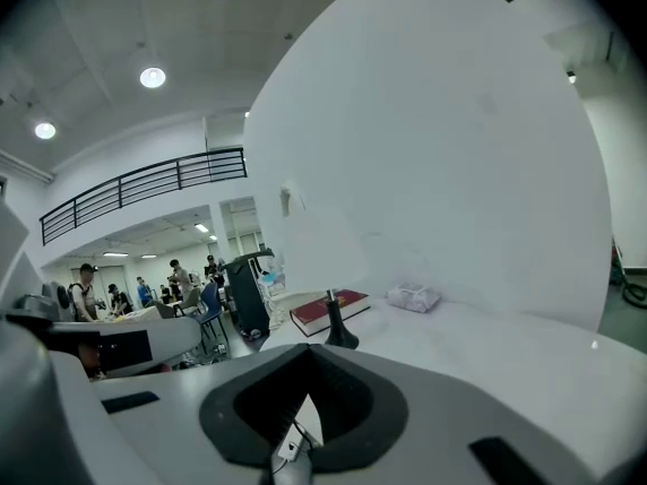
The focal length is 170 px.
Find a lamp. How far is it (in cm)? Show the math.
Location: (324, 253)
Opposite edges: (286, 278), (362, 278)
Span in pixels = 362 - 286 = 76 px
Actual span ≈ 17.2 cm
Depth = focal length · actual span / span in pixels = 170 · 17.2 / 76 = 38.5 cm
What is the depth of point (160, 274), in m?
5.38
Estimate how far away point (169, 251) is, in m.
5.39
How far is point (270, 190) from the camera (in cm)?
207.3
